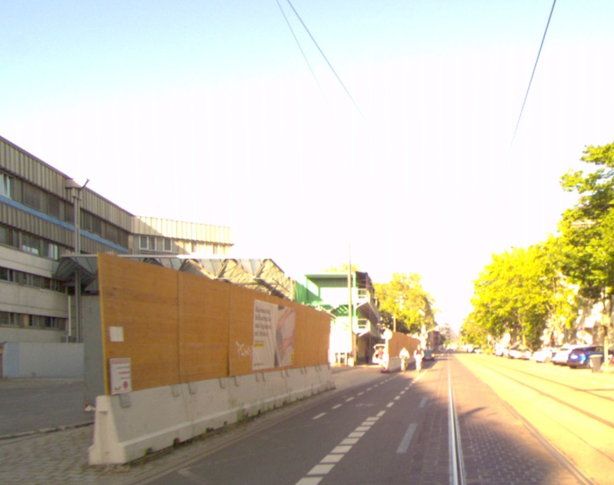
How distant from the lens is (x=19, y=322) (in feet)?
143

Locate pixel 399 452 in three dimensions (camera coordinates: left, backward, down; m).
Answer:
(-1.45, -7.94, 3.32)

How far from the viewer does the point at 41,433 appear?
11378 millimetres

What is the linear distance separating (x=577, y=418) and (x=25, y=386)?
20.9 m

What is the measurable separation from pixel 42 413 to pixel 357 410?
784cm

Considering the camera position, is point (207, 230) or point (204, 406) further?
point (207, 230)

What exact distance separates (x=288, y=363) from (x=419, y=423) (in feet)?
18.8

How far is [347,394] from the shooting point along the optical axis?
19.0 meters

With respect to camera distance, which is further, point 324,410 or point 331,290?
point 331,290

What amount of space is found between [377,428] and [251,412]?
324 centimetres

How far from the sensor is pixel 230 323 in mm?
12002

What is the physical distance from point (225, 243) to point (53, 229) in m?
21.2

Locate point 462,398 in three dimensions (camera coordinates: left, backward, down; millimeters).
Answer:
(-5109, -16278, 5049)

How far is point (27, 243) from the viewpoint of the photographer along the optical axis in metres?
45.5

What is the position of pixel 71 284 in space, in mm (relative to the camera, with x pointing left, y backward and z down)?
(18214, -49433, 3999)

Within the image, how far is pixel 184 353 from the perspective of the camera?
1018cm

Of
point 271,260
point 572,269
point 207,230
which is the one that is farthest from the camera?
point 207,230

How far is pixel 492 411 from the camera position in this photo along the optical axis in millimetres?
12683

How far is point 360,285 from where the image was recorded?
54.3 meters

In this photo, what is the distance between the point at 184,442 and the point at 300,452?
2.03 metres

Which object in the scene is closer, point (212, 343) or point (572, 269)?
point (212, 343)

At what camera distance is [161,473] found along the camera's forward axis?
8141mm

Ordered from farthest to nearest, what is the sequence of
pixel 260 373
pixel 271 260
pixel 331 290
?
pixel 331 290, pixel 271 260, pixel 260 373
